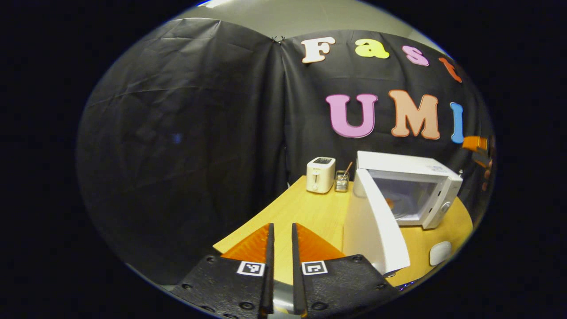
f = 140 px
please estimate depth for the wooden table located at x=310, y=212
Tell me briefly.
It's roughly 20.9in from the lens.
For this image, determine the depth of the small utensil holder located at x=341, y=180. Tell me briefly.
It's roughly 27.7in from the lens.
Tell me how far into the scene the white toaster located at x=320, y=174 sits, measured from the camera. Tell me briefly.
It's roughly 25.4in from the lens.
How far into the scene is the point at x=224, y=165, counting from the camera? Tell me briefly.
About 23.5in.
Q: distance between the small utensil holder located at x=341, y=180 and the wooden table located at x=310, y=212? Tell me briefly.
My estimate is 11.4in.
